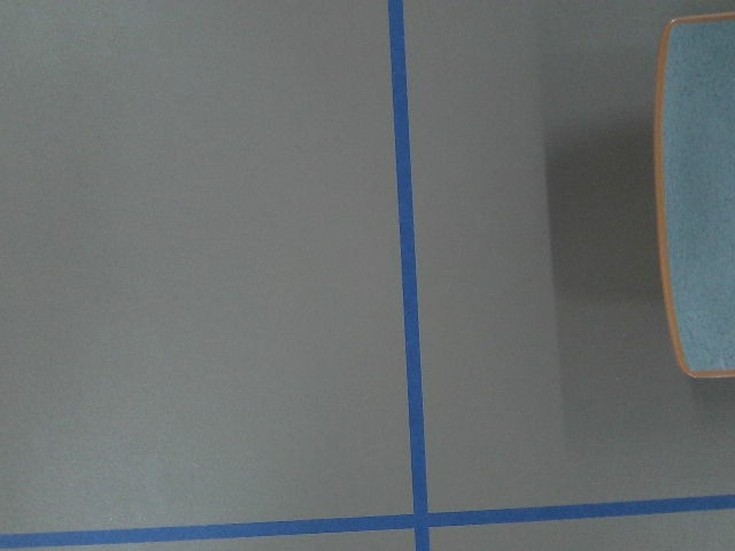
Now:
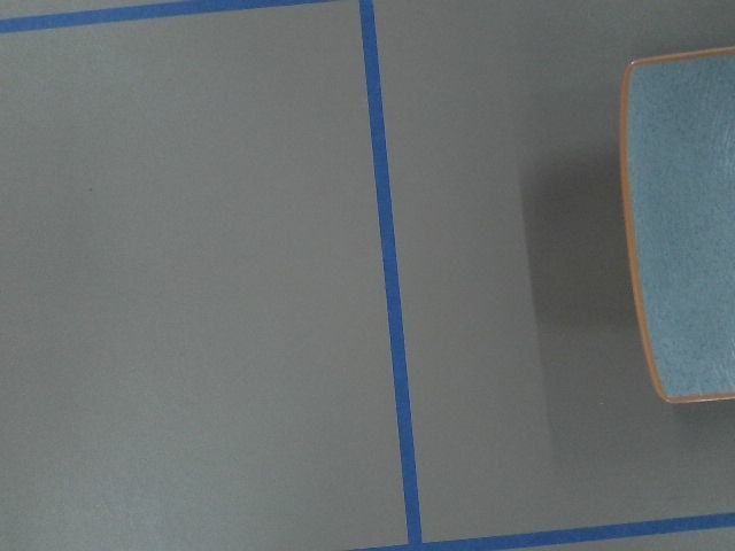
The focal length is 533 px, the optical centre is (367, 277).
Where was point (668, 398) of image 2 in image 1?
[691, 372]
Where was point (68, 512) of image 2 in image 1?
[67, 472]
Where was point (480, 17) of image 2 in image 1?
out of view
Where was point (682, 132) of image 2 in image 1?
[718, 98]
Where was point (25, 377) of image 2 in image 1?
[26, 332]
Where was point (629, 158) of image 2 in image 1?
[663, 123]
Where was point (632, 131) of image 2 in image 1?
[666, 94]
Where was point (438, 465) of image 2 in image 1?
[447, 436]
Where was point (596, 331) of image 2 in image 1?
[615, 305]
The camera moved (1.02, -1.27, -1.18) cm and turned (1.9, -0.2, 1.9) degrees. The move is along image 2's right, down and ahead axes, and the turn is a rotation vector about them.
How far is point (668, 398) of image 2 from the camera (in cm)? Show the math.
In image 1: (691, 372)
Lens distortion: small
With the camera's turn undone = (691, 372) rotated by (-1.9, 0.2, -1.9) degrees = (699, 380)
Disparity in x = 699 - 668 = 31 px
Pixels from centre = 699 - 367 = 332 px
Depth = (focal length * move right - pixels from centre * move ahead) / disparity = (533 * 1.02 - 332 * (-1.18)) / 31 = (543.66 - (-391.76)) / 31 = 935.42 / 31 = 30.2 cm
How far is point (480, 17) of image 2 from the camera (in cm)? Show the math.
In image 1: out of view, so can't triangulate
Depth by eye ~ 38.0 cm
